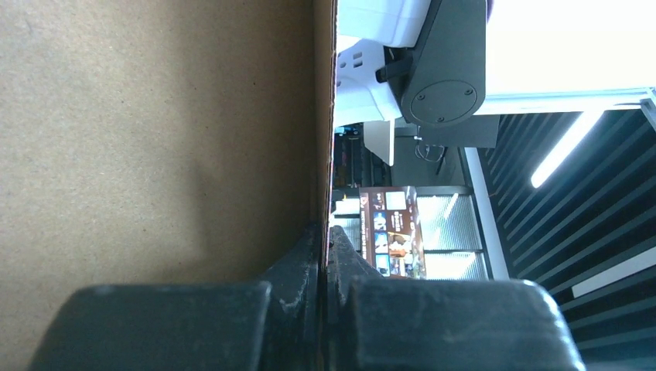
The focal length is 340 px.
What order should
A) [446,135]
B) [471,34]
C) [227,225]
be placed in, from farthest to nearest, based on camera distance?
[446,135], [471,34], [227,225]

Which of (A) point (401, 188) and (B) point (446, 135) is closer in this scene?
(B) point (446, 135)

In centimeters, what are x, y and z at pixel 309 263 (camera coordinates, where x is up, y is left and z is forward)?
(-2.1, 0.5, 9.4)

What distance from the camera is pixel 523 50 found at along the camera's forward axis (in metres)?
0.621

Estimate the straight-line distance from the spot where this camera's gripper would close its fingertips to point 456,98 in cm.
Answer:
16.8

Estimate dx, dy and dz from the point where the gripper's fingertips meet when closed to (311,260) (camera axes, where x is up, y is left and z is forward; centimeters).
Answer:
(-0.3, 0.2, -5.2)

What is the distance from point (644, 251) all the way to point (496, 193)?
1.958 m

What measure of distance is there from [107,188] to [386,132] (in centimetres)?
102.1

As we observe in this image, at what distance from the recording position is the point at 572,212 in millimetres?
2738

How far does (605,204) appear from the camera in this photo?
2421mm

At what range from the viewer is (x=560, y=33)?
1.939ft

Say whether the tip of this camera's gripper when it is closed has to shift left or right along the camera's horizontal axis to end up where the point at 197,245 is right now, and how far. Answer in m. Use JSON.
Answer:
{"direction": "left", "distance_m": 0.047}

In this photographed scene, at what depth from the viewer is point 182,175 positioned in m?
0.121

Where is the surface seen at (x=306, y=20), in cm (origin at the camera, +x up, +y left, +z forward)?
(6.5, 0.8, 12.9)

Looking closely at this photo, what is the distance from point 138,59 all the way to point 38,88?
30 millimetres

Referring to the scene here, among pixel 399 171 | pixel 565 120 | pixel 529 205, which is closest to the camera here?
pixel 565 120

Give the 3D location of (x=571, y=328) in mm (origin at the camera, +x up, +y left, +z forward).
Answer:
(-1189, -2064, 2799)

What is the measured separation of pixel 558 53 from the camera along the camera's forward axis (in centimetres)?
62.7

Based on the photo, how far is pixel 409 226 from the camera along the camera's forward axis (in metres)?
4.079

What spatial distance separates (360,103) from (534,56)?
540 millimetres

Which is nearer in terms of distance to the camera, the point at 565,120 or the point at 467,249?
the point at 565,120

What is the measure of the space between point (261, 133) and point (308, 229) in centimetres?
4.2

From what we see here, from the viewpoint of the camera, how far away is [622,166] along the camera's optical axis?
89.55 inches

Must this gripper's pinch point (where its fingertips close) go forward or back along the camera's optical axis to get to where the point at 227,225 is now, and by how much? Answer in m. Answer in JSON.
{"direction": "back", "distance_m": 0.019}

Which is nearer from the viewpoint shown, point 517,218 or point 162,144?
point 162,144

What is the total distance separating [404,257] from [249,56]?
13.097 feet

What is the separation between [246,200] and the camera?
13.3 centimetres
